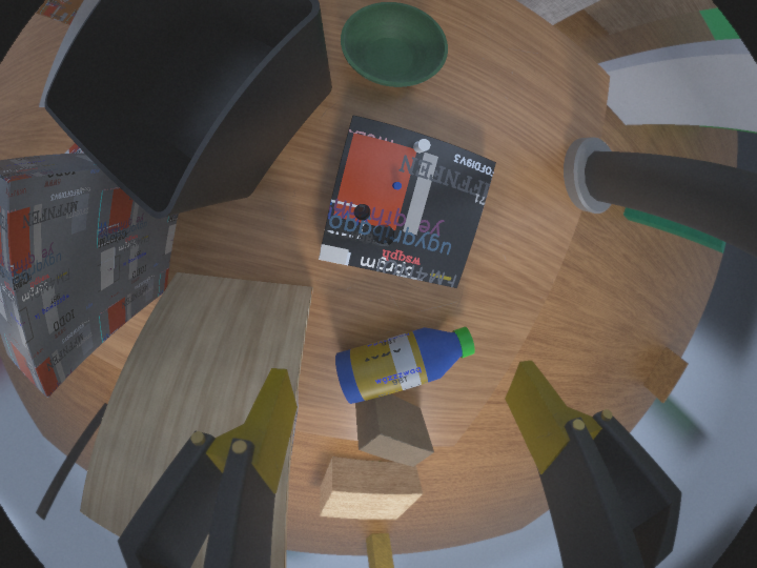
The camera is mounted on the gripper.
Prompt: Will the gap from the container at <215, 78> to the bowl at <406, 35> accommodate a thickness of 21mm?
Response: No

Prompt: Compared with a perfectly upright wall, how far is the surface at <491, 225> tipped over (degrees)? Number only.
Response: 90

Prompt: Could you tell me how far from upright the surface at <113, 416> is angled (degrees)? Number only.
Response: 21

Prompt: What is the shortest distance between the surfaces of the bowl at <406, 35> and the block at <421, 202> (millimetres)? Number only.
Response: 30

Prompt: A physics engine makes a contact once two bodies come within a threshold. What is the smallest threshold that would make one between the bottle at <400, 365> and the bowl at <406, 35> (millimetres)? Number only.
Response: 213

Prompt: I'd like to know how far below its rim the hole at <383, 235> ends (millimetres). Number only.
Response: 9

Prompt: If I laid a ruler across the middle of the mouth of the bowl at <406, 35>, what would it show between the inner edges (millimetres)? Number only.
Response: 79

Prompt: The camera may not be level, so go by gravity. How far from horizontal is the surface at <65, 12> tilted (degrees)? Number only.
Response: 90

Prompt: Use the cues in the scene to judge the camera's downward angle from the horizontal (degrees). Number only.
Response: 68

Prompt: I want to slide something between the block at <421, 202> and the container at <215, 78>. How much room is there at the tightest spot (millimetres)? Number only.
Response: 32

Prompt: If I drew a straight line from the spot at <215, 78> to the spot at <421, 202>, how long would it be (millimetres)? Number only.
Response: 224

